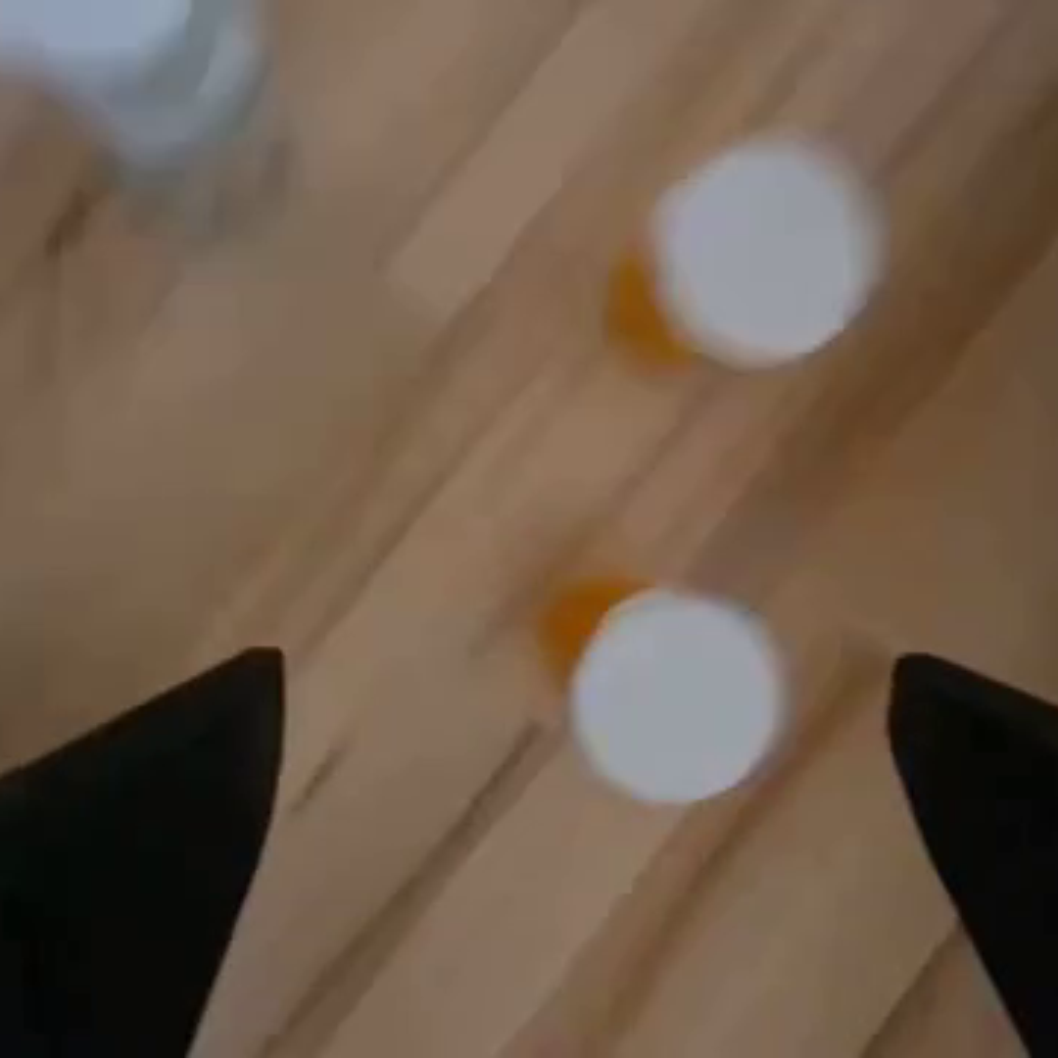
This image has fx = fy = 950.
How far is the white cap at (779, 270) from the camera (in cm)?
19.1
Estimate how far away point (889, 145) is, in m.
0.261
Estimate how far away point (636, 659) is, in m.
0.196
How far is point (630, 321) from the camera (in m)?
0.251
